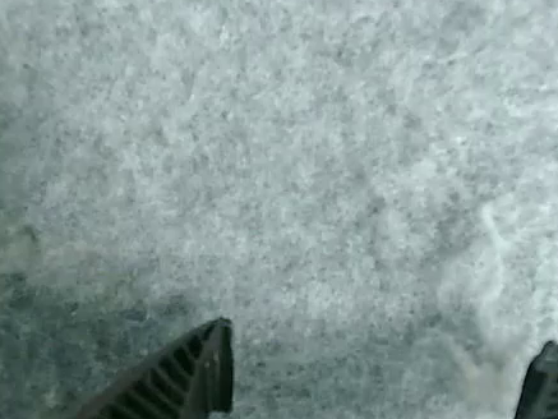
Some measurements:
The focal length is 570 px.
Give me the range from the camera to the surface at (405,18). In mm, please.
138
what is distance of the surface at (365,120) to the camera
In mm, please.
136
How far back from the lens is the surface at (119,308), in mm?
134
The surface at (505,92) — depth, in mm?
134
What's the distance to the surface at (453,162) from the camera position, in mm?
133
